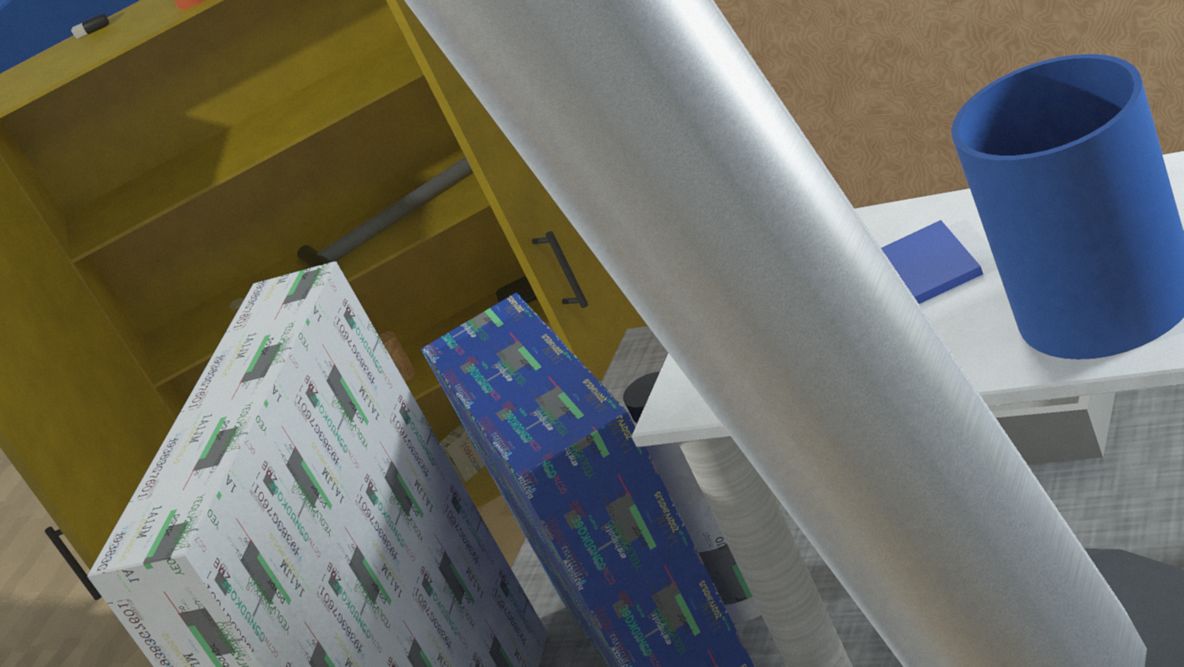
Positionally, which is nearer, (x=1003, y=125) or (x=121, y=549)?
(x=1003, y=125)

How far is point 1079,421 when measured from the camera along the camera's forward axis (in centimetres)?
102.1

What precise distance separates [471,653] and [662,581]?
5.31 inches

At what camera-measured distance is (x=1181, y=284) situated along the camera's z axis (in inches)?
28.51

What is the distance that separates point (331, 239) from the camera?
2.79 meters

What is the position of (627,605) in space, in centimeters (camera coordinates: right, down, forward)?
(1.8, 14.0, 93.3)

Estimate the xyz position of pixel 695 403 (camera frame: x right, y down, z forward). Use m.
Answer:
(0.047, 0.032, 0.819)

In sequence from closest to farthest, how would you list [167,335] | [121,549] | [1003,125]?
1. [1003,125]
2. [121,549]
3. [167,335]

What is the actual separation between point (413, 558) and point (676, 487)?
0.485 ft

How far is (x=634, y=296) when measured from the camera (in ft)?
1.75

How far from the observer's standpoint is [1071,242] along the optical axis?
0.70m

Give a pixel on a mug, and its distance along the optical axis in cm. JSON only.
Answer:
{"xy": [1076, 205], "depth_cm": 69.0}

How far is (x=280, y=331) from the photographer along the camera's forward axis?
92.1 centimetres

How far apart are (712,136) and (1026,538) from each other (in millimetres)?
167

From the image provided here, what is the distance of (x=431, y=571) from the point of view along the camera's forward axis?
38.77 inches

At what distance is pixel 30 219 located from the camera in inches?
96.14

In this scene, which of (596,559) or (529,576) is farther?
(529,576)

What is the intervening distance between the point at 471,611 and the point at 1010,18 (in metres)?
0.53
